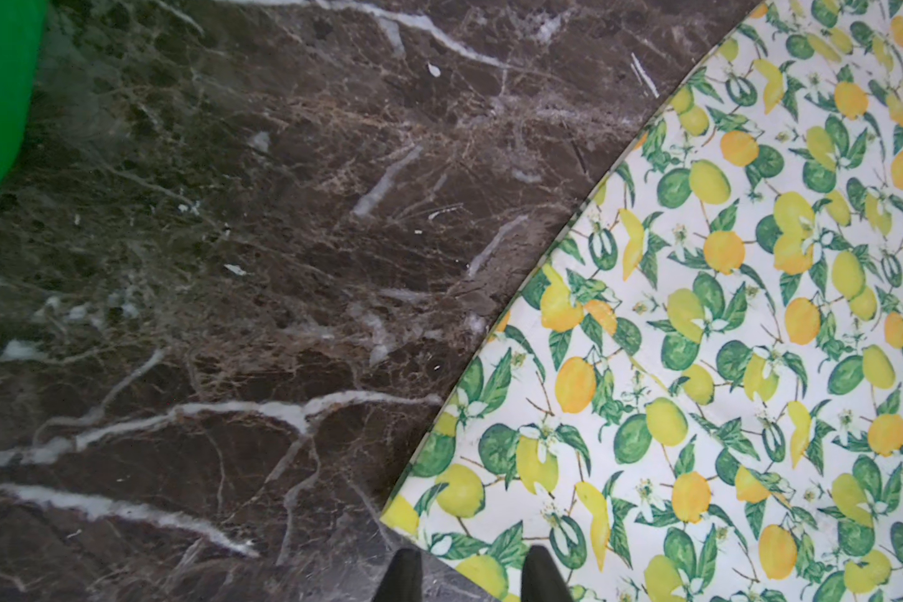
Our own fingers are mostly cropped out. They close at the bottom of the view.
Q: Quick one: is the lemon skirt at (758, 407) leftward of the tool tip? Reply YES or NO.
A: NO.
Q: How far ahead along the tool axis is the lemon skirt at (758, 407) from the TCP? Round it.
A: 0.11 metres.
